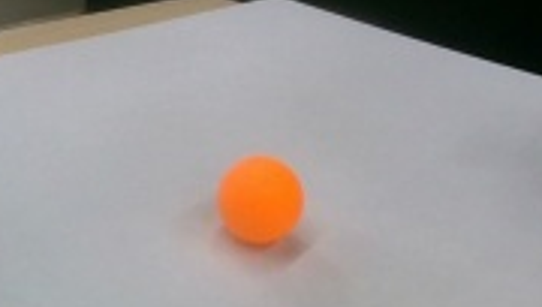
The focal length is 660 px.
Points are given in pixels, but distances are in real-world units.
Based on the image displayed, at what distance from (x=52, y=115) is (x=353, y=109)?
20.8cm

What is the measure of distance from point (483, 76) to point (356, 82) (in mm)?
122

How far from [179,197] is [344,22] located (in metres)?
0.37

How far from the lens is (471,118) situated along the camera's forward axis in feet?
1.59

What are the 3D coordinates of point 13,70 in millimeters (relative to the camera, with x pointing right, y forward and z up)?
(-184, 447, 59)

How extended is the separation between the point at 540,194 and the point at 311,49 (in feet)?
0.78

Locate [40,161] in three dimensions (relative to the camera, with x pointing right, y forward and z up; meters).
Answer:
(-0.126, 0.348, -0.004)

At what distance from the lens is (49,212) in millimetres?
309

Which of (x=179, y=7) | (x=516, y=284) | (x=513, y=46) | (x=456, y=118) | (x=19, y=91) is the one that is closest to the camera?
(x=516, y=284)

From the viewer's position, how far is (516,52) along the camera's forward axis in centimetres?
100.8

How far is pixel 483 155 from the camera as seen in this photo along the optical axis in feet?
1.43

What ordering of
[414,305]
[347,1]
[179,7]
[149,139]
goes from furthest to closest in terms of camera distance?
[347,1] → [179,7] → [149,139] → [414,305]

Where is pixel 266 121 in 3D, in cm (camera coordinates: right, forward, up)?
(-0.4, 43.4, 2.1)

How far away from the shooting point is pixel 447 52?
61.4cm

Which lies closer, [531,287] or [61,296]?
[61,296]

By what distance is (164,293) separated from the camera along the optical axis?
0.896 ft

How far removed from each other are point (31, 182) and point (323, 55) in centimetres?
30.1

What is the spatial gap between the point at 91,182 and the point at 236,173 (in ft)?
0.29

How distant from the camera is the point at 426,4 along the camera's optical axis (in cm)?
110.2

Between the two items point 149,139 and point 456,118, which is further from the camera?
point 456,118

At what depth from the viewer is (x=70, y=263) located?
0.28 m

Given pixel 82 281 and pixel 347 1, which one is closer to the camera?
pixel 82 281

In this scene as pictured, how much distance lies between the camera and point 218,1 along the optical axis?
0.74m
